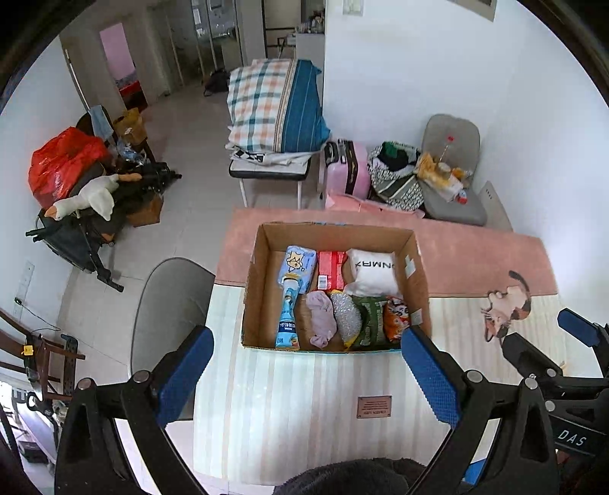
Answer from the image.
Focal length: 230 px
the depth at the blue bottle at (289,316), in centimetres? Its depth is about 44 cm.
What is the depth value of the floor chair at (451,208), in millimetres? 1071 mm, roughly.
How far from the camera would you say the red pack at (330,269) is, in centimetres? About 53 cm.
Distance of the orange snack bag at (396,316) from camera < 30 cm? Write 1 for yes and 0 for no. 0
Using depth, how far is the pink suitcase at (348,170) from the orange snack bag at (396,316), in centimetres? Straight line: 88 cm.
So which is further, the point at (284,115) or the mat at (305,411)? I'd go with the point at (284,115).
